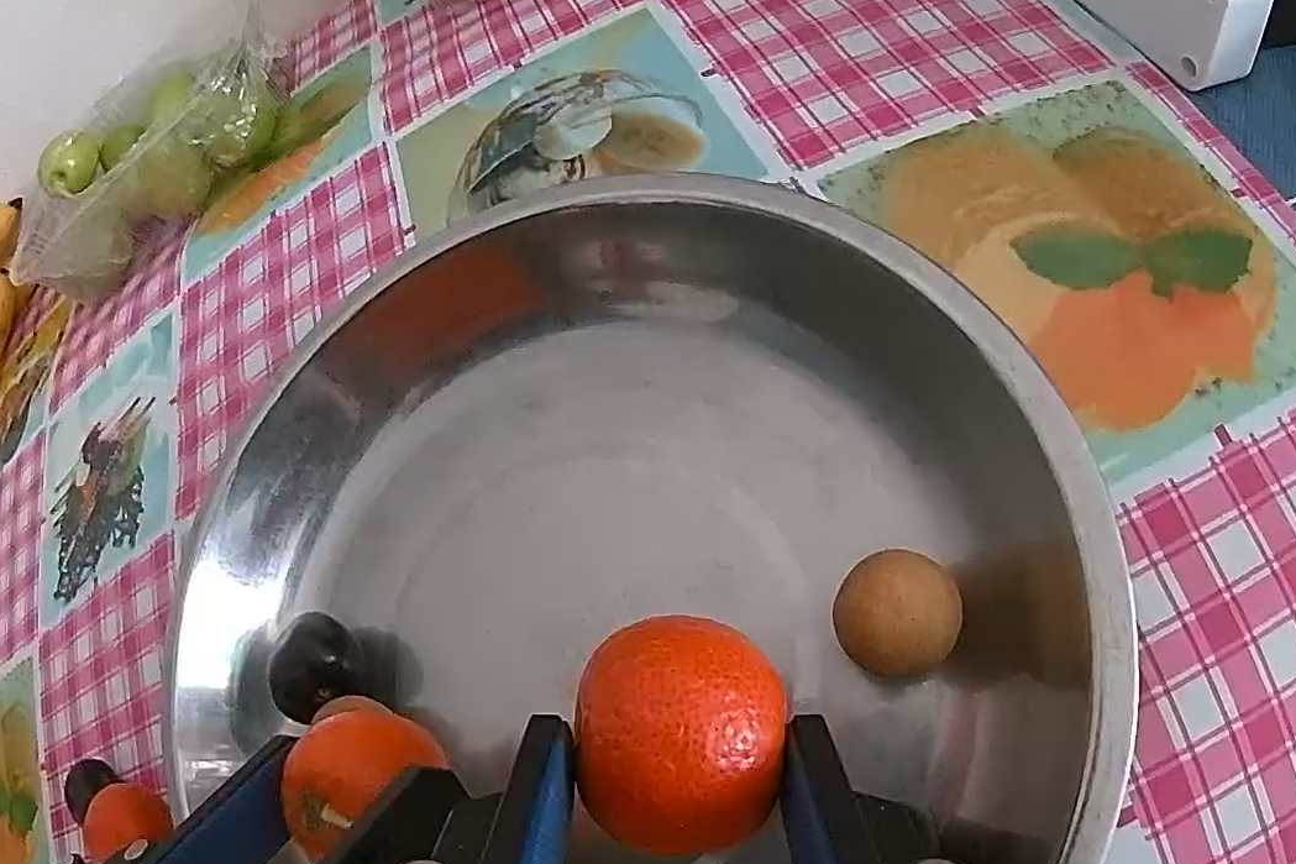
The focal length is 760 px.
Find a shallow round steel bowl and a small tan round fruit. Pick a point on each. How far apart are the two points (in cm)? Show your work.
Shallow round steel bowl: at (612, 404), depth ≈ 19.3 cm
Small tan round fruit: at (893, 617), depth ≈ 13.7 cm
Gap in the image plane ≈ 7.5 cm
Depth gap = 19.3 - 13.7 = 5.6 cm
Total distance = √(gap in the image plane² + depth gap²) = √(7.5² + 5.6²) = 9.4 cm
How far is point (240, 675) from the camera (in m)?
0.190
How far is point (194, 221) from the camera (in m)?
0.300
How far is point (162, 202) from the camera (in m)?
0.289
